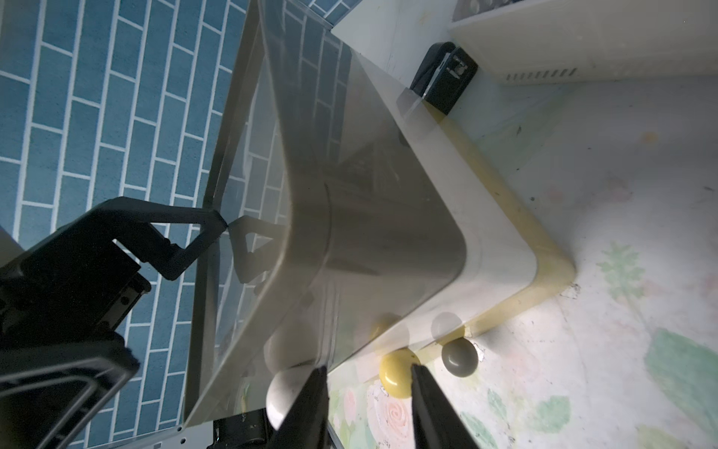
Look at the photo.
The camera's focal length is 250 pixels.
Q1. If the yellow knob seen at [397, 378] and the white knob seen at [281, 390] got mixed up and traded places, where would the yellow knob seen at [397, 378] sit relative to the white knob seen at [281, 390] afterward, left or right?
A1. left

Q2. From the camera's view, which of right or left makes the statement 'the white knob seen at [281, 390] lies to the ___ of the grey knob seen at [459, 358]' true?
A2. left

Q3. From the camera's perspective, if the gripper moves sideways to knock the grey knob seen at [459, 358] aside, is the gripper side farthest from the grey knob seen at [459, 358] its left or right?
A3. left

Q4. Suppose someone stood far beyond both objects, looking straight back toward the camera. Which would be nearer to them, the white knob seen at [281, 390] or the grey knob seen at [459, 358]?
A4. the grey knob

